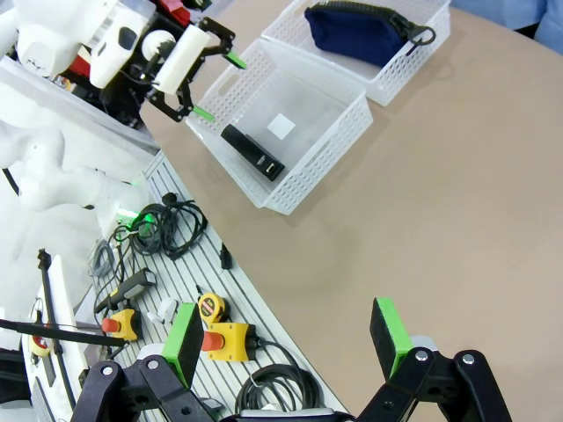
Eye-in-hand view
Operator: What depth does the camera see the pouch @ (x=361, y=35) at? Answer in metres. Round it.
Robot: 0.44 m
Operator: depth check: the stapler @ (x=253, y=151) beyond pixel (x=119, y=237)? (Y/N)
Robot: N
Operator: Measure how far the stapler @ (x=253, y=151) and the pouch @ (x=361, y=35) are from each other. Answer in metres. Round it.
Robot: 0.26 m
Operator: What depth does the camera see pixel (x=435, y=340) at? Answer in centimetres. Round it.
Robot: 32 cm
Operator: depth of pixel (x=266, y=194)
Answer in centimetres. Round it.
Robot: 45 cm
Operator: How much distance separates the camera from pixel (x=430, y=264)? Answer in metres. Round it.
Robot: 0.35 m
